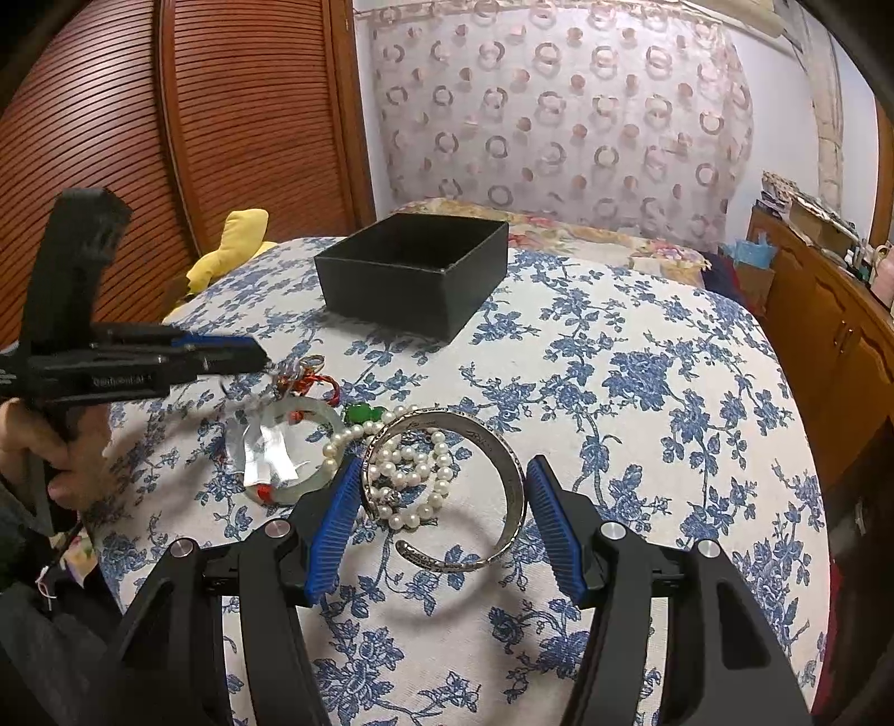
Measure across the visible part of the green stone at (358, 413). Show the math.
Actual span ≈ 2.5 cm
Edges: (344, 416), (385, 410)
Span in pixels = sqrt((385 - 344)^2 + (416 - 410)^2) = 41 px
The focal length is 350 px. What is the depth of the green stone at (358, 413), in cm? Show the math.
Distance from the camera = focal length * actual span / span in pixels = 350 * 2.5 / 41 = 21.3 cm
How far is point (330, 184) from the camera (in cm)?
113.8
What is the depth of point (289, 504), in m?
0.160
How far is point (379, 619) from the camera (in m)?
0.117
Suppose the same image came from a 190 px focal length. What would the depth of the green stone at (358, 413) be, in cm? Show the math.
Distance from the camera = focal length * actual span / span in pixels = 190 * 2.5 / 41 = 11.6 cm
